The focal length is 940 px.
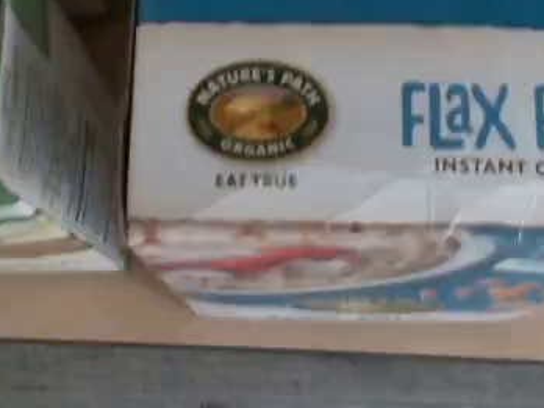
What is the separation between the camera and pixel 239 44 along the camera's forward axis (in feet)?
0.644

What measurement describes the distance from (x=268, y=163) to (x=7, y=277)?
0.234m

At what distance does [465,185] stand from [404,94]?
2.2 centimetres

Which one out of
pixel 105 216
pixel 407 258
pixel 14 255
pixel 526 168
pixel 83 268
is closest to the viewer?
pixel 526 168

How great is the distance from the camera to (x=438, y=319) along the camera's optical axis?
37.4 centimetres

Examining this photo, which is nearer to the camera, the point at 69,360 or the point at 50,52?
the point at 50,52

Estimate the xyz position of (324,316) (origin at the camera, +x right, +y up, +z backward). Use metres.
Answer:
(0.020, -0.043, -0.361)

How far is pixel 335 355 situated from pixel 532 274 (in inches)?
9.28

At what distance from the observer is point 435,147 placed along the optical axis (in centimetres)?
19.1

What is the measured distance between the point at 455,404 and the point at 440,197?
0.970 feet

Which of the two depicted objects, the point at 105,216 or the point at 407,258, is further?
the point at 105,216

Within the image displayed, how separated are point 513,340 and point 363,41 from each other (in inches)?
9.10

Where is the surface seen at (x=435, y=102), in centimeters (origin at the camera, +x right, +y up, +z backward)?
(3.3, 2.1, -19.3)

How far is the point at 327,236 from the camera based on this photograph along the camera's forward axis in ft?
0.648

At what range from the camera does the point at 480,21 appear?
196 mm

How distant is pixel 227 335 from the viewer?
393 mm

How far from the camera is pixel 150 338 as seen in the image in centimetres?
39.3

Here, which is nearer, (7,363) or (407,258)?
(407,258)

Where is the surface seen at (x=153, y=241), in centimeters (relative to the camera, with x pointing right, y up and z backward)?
(-2.4, -0.8, -19.3)

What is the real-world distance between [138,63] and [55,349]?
0.302 m

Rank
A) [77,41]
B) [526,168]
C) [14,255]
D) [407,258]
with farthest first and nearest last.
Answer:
[14,255], [77,41], [407,258], [526,168]

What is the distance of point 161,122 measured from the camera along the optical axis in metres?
0.194

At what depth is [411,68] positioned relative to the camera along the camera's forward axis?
0.194m
